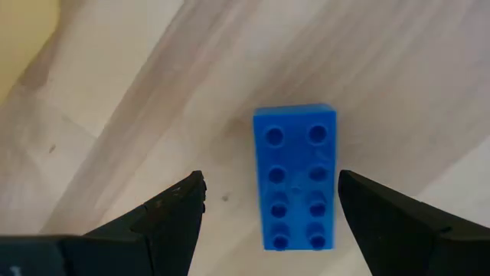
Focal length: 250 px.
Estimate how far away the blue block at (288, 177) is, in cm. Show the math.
True size ≈ 3.1 cm
Endpoints: (257, 177), (334, 177)
Apparent size = 334 - 257 = 77 px
Distance from the camera = focal length * true size / apparent size = 250 * 3.1 / 77 = 10.1 cm
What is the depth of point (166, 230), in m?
0.068
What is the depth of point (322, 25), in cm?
10.4
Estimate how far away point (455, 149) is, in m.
0.116
